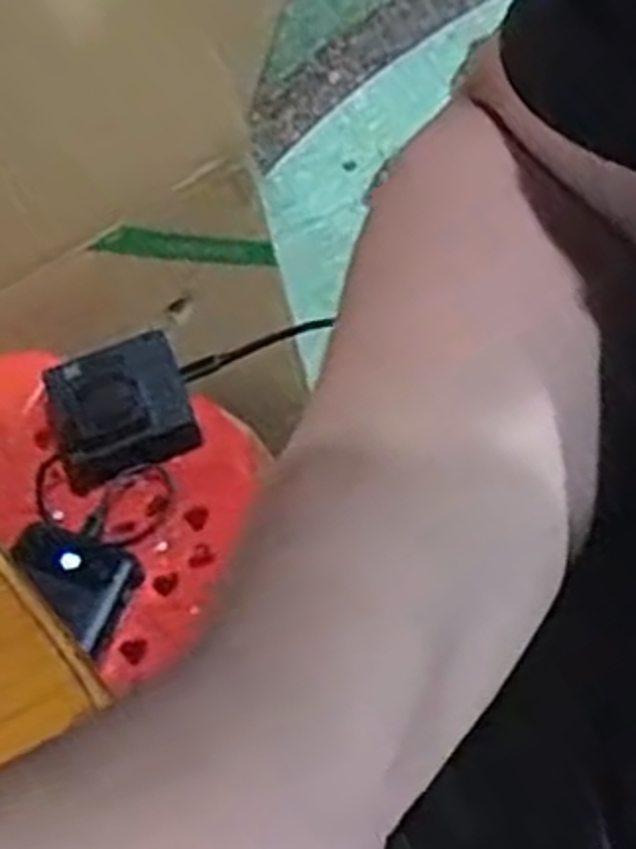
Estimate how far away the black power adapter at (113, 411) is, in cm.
69.4
